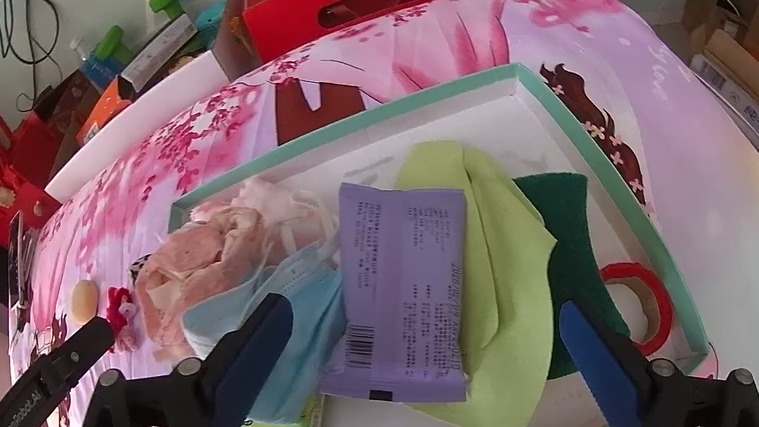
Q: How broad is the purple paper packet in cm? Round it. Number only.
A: 5
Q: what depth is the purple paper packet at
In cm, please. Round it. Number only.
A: 15
